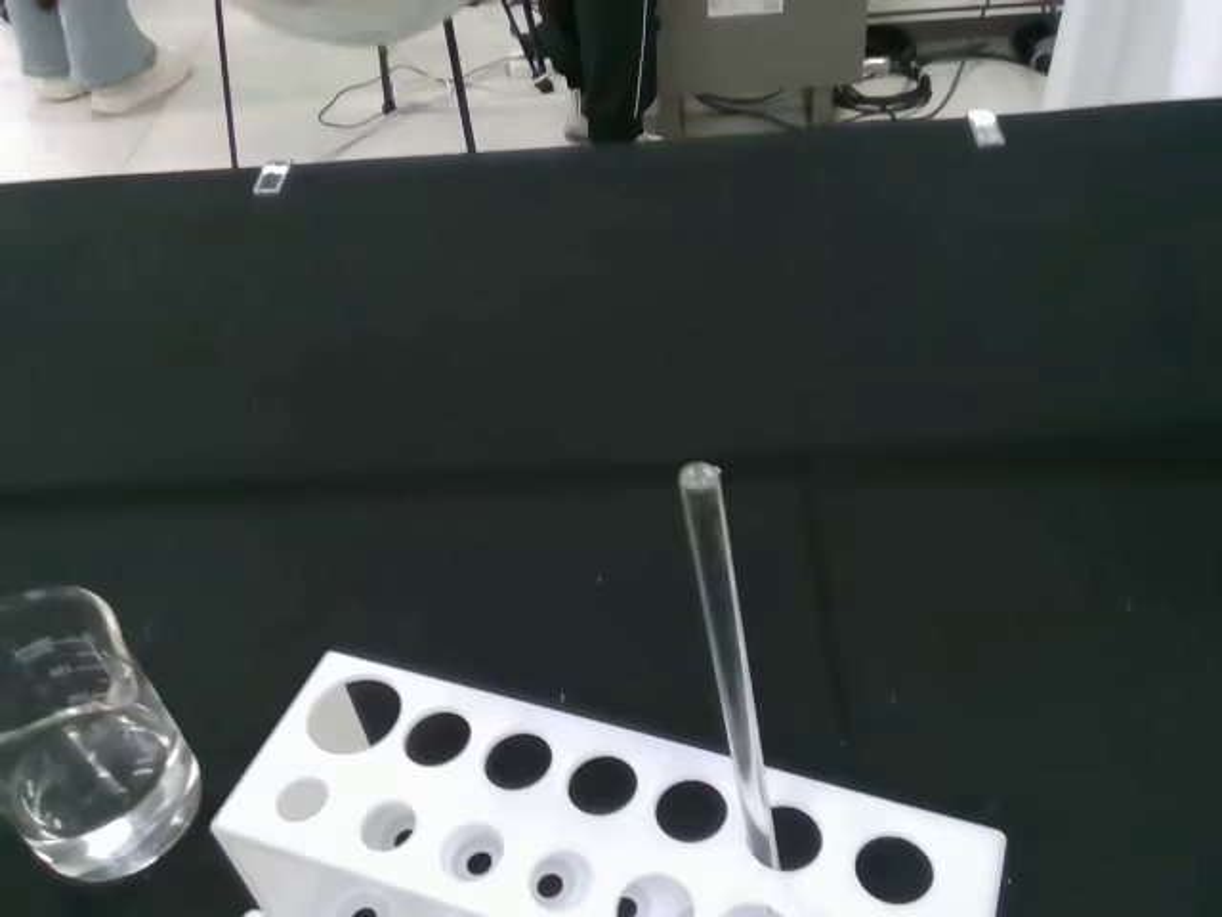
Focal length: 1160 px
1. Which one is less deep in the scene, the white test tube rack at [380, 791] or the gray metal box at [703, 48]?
The white test tube rack
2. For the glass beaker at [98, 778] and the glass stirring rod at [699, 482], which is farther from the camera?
The glass beaker
